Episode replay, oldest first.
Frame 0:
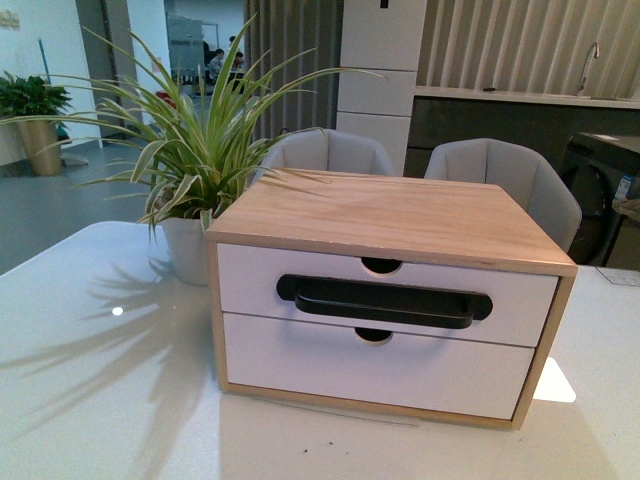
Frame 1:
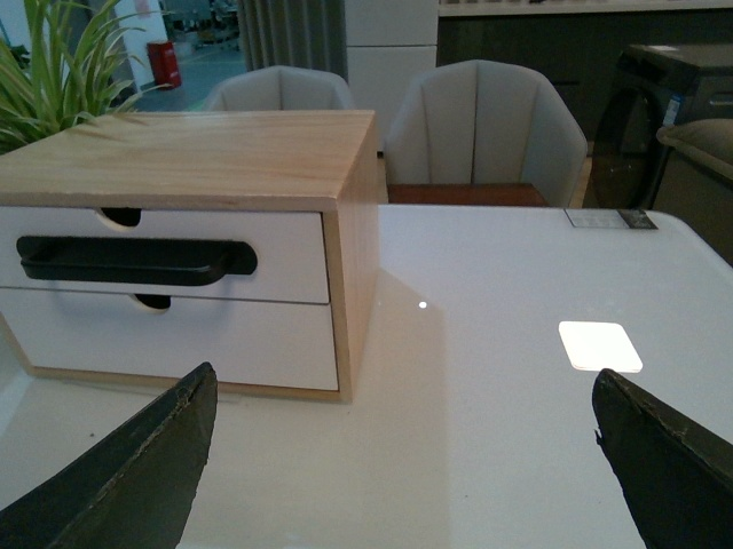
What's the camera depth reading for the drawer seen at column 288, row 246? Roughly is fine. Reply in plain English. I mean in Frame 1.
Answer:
It's roughly 344 millimeters from the lens.
